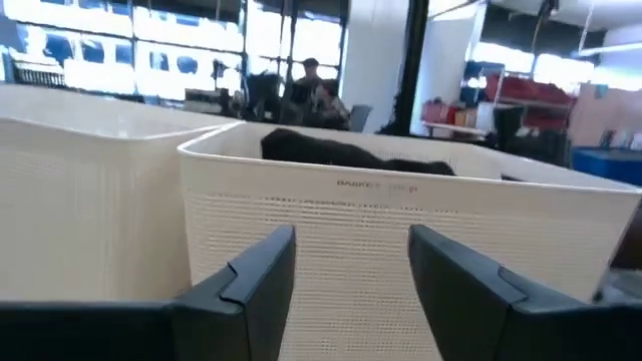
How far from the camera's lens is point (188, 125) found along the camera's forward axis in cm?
54.6

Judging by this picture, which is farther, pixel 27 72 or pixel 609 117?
pixel 27 72

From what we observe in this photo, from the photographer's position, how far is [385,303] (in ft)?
0.858

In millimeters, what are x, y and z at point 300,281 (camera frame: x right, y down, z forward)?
(-18, 75, 251)

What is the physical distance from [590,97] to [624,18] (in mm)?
1875

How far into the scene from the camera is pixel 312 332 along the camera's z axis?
26.5 centimetres

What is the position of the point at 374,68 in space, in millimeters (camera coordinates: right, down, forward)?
(584, -1327, 3742)

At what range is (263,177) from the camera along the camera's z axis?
22.5cm

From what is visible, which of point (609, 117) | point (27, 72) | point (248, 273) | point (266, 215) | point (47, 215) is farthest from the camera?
point (27, 72)

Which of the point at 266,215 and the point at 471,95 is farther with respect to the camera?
the point at 471,95

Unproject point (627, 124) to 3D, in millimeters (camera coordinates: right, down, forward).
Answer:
(2478, -481, 2627)

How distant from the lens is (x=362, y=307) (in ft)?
0.858

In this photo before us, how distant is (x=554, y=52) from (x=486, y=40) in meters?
0.870

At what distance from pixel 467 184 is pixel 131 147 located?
10.49 inches

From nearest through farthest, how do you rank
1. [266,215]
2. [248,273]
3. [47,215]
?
[248,273] < [266,215] < [47,215]

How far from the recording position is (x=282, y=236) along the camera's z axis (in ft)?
0.311

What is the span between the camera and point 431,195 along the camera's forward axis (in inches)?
9.30

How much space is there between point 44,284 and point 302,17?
3904 mm

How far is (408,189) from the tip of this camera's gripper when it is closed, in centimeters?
13.5

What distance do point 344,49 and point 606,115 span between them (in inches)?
101.53

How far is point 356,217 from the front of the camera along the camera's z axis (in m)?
0.238

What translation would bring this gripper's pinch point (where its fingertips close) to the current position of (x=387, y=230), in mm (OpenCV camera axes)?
(37, 16, 133)

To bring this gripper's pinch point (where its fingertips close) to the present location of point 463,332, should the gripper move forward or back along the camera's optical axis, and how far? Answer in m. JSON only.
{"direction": "back", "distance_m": 0.038}

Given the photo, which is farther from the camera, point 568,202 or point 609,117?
point 609,117

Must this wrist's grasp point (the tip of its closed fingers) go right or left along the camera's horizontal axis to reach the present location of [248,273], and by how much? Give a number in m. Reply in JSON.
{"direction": "left", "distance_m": 0.027}

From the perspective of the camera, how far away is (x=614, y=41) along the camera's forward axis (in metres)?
3.944

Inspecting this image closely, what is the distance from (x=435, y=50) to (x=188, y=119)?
433.2cm
